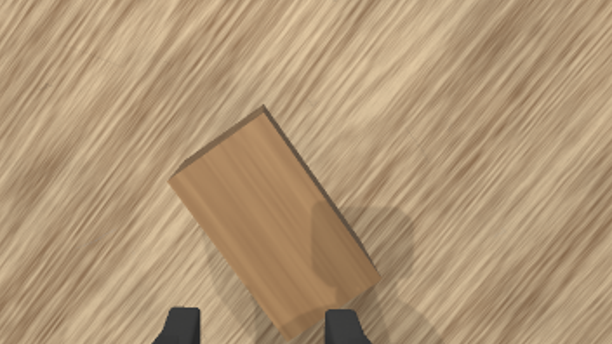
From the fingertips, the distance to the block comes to 2.5 in.
